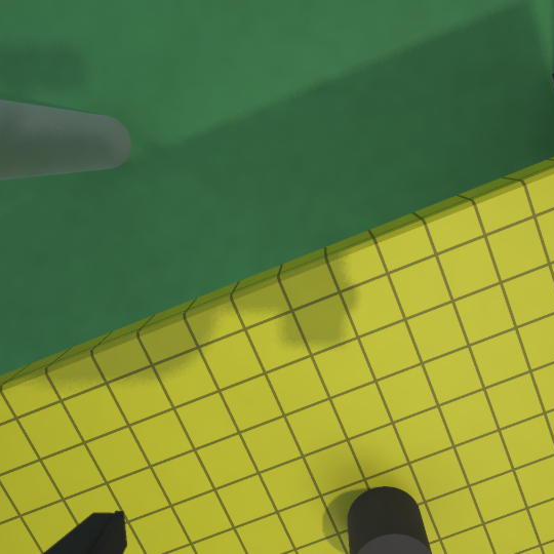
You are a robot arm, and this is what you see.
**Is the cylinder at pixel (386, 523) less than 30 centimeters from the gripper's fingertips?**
Yes.

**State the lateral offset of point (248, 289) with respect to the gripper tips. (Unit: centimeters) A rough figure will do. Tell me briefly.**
About 5 centimeters to the left.

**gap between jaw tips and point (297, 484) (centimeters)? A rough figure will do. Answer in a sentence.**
It's 17 centimeters.

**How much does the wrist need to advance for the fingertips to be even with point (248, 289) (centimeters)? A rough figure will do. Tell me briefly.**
Roughly 14 centimeters ahead of the tips.

